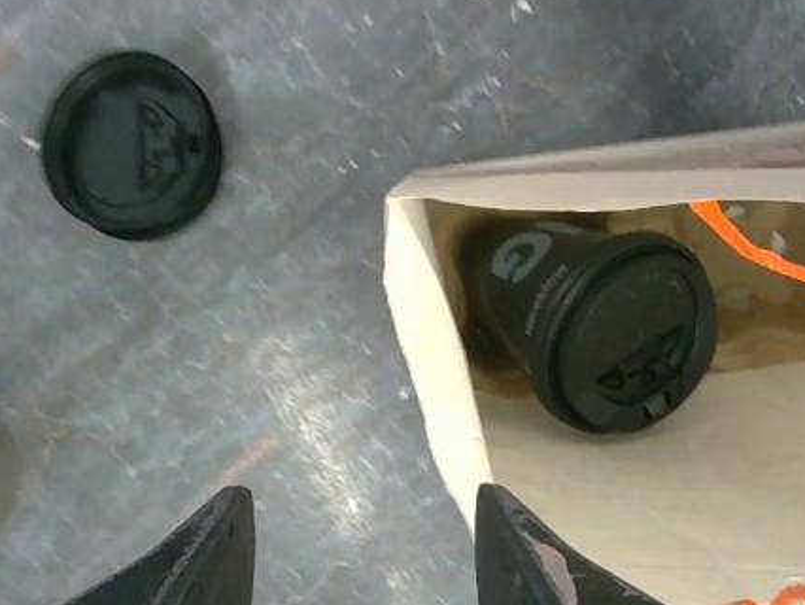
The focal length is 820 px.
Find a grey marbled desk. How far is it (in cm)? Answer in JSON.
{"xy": [314, 57], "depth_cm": 45.1}
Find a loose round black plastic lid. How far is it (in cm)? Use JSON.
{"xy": [131, 144], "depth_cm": 42.7}
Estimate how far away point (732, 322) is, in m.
0.436
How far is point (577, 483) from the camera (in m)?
0.310
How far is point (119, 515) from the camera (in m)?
0.496
